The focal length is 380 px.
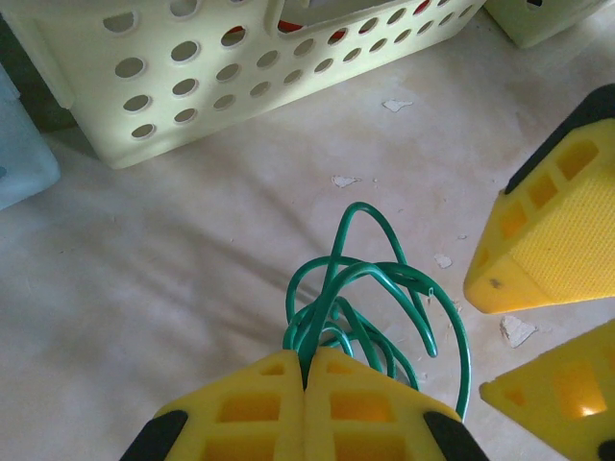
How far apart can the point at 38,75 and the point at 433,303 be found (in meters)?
0.177

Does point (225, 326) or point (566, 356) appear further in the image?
point (225, 326)

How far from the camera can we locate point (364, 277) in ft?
0.491

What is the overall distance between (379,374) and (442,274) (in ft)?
0.304

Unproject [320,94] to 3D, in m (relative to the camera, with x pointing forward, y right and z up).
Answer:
(0.173, 0.009, 0.064)

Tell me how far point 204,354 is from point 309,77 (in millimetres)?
112

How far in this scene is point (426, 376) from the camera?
0.469 ft

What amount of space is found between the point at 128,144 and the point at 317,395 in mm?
100

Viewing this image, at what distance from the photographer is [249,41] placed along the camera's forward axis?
11.0 centimetres

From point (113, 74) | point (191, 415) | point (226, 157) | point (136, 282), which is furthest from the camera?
point (226, 157)

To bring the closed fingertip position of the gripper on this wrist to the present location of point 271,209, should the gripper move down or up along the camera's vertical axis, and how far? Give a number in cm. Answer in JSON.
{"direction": "up", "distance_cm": 4.4}

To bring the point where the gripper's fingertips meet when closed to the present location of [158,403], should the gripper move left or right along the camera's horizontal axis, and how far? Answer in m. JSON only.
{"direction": "left", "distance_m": 0.046}

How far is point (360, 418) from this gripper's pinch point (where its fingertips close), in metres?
0.023

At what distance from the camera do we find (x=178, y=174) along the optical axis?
5.65 inches

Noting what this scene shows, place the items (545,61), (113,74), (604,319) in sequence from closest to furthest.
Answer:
(113,74) → (604,319) → (545,61)

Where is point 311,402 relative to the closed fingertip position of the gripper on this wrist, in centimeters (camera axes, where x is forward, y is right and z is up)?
(-2.7, 0.1, 0.4)

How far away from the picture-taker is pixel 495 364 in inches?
5.97

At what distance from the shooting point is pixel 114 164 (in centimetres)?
13.3

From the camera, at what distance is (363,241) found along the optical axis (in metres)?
0.154

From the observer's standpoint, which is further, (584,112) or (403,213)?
(403,213)

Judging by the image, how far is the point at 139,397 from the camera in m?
0.118

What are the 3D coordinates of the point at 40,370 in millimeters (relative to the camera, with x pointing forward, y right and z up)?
(113, -79, -41)

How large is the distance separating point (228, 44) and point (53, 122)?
3.05 inches

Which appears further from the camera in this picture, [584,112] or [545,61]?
[545,61]

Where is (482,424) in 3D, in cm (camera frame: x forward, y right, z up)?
(14.3, 6.9, -7.3)

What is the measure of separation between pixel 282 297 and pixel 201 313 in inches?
1.16

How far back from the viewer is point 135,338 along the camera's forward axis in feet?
0.402
